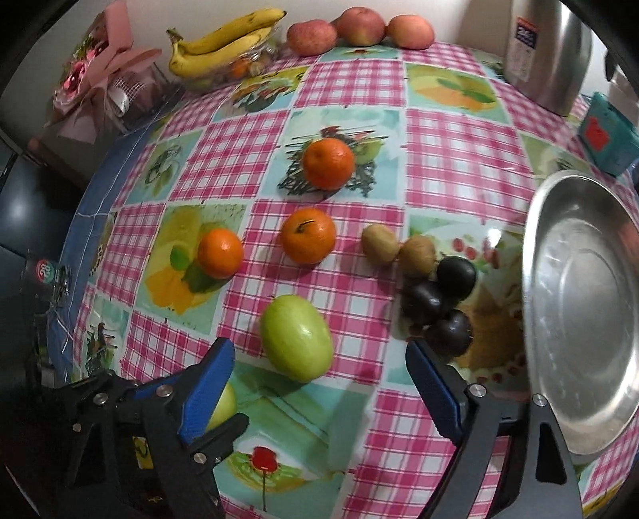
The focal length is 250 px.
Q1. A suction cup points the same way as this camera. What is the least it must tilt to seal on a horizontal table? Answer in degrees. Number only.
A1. 24

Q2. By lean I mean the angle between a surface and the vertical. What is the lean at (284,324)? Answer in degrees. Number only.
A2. 83

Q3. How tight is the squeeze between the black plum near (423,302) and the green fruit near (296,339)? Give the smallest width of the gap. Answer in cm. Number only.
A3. 4

